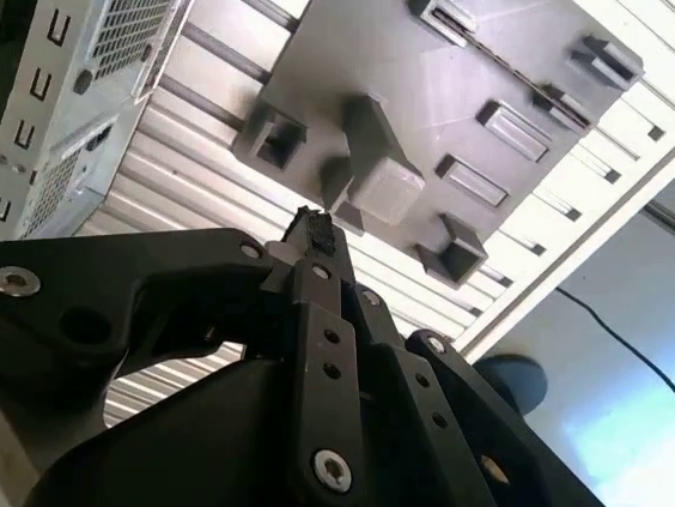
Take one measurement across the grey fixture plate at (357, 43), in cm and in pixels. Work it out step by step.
Actual size ~ 21.3 cm
Edges: (303, 19), (558, 161)
Size in pixels = sqrt((558 - 303)**2 + (161 - 19)**2) = 292 px
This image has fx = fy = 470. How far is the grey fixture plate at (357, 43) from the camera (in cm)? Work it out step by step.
Depth = focal length * actual size / size in pixels = 470 * 21.3 / 292 = 34.3 cm
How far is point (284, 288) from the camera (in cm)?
11.2
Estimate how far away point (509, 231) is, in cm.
39.7
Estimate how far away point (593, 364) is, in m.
1.576
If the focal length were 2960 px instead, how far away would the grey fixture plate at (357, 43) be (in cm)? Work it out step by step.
Depth = focal length * actual size / size in pixels = 2960 * 21.3 / 292 = 215.9 cm
